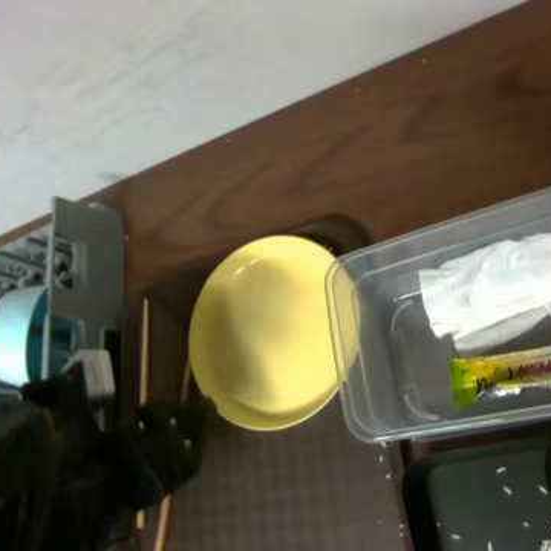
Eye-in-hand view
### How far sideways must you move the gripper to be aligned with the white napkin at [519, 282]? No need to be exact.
17 cm right

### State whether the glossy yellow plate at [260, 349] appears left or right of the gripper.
left

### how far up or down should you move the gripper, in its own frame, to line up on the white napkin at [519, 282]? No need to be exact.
9 cm down

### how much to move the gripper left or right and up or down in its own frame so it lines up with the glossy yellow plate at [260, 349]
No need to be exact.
4 cm left, 20 cm down

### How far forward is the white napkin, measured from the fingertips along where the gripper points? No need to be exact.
26 cm

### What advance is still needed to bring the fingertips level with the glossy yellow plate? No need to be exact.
35 cm

